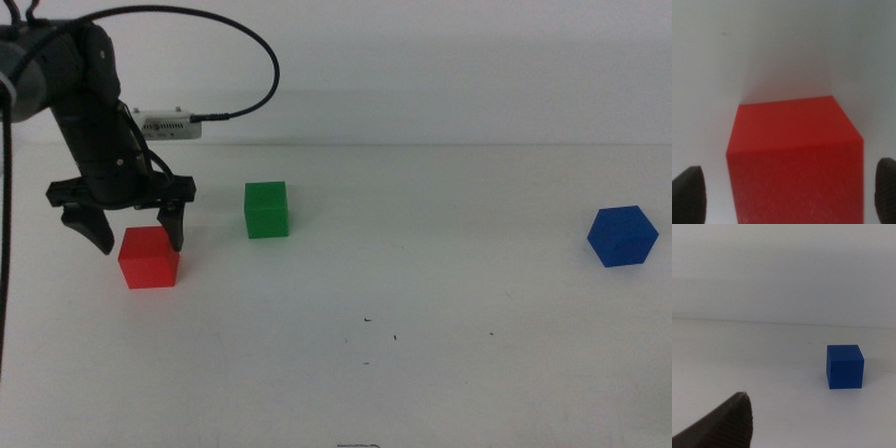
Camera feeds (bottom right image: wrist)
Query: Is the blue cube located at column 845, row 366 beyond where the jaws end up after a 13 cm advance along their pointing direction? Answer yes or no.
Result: Yes
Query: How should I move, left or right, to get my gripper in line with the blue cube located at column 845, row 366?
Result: right
